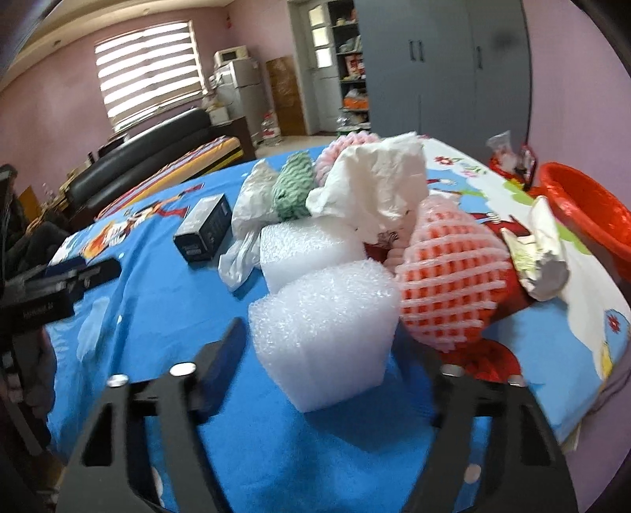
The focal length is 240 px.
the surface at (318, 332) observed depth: 7.7 cm.
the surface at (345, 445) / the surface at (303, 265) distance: 10.6 cm.
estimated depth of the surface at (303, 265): 13.2 cm.
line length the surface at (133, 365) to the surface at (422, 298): 23.6 cm.
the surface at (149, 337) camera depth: 18.0 cm.
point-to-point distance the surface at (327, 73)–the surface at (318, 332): 344.0 cm.
